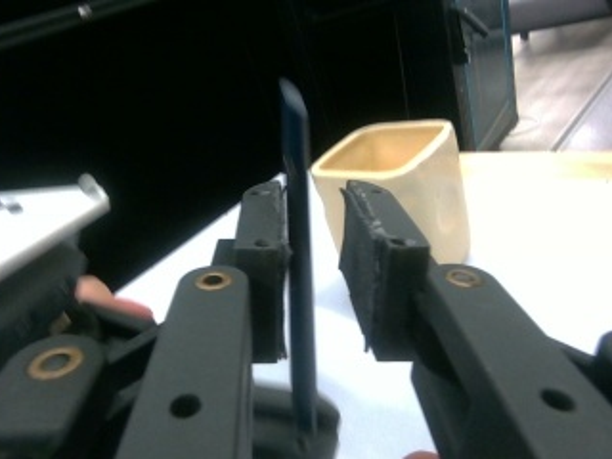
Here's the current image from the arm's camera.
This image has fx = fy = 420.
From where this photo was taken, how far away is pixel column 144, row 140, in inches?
around 43.4 inches
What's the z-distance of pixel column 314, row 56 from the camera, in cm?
around 135.9 centimetres
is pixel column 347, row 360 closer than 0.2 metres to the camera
no
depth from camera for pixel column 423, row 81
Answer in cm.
around 142.5 centimetres
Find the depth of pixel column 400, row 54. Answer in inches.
around 54.4 inches
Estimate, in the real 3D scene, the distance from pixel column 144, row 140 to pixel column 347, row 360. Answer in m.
around 0.996 metres
